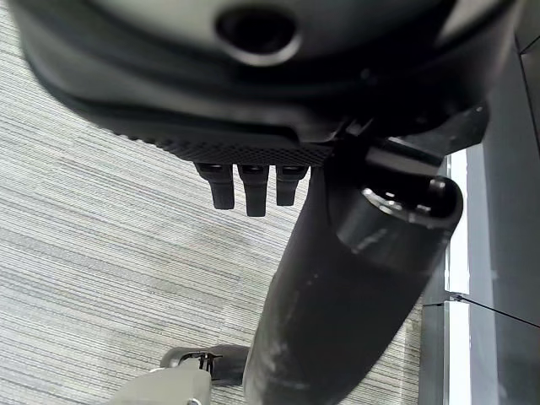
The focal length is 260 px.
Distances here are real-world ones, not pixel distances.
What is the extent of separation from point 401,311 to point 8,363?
661 mm

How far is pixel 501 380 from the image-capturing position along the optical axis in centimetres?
47.6

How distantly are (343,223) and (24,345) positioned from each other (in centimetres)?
64.3

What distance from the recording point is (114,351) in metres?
0.477

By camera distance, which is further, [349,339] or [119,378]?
[119,378]

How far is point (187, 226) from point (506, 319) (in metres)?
0.701

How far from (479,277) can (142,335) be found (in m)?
0.694

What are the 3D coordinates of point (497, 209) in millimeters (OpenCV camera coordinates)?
(515, -5, 614)

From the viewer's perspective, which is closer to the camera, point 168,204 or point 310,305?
point 310,305

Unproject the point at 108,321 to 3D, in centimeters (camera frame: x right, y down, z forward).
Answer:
(-33.2, 20.8, 48.8)

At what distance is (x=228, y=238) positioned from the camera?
1.943 ft

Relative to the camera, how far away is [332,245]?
86mm

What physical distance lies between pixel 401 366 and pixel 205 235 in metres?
0.546

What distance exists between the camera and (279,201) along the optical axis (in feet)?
0.575

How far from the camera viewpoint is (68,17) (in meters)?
0.041

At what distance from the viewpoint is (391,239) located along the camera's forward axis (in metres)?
0.075

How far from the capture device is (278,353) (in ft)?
0.369

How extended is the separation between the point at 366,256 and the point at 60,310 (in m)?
0.614

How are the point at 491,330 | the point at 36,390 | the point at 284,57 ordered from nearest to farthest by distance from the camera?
the point at 284,57, the point at 36,390, the point at 491,330

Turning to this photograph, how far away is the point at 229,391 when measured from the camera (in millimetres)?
509

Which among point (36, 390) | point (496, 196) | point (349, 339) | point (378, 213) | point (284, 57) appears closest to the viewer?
point (284, 57)

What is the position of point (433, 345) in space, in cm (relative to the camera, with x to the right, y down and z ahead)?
(34.9, 31.0, 59.3)

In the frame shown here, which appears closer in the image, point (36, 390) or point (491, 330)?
point (36, 390)
